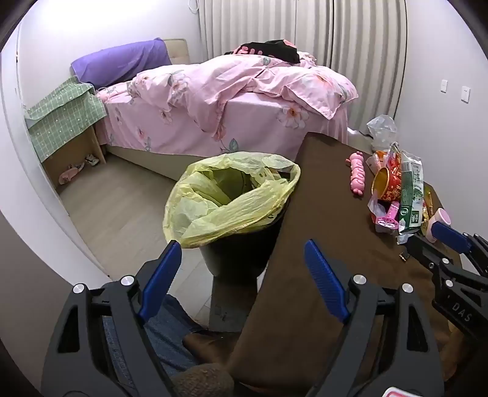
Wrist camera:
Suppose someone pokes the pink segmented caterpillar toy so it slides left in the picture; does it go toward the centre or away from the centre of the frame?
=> toward the centre
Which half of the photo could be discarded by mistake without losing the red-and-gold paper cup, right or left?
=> left
